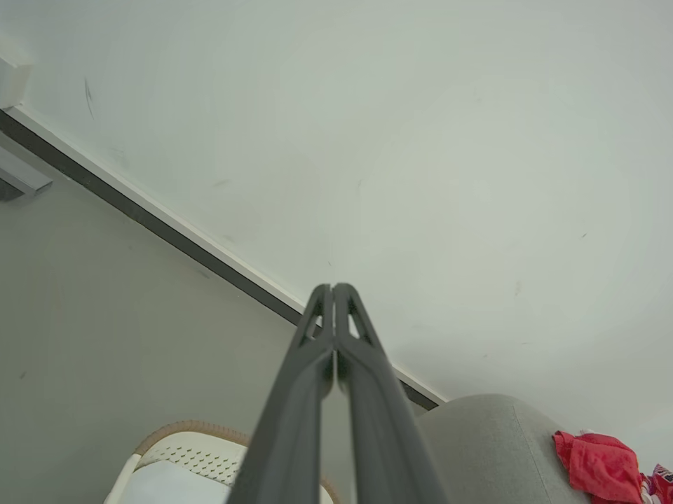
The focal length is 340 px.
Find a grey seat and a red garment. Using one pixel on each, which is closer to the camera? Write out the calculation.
Grey seat: pixel (488, 432), depth ~ 58.1 cm
Red garment: pixel (596, 457), depth ~ 49.5 cm
Compare the depths: 49.5 < 58.1
Answer: red garment
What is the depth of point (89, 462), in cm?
41.9
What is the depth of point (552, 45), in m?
0.49
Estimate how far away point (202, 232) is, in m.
0.71
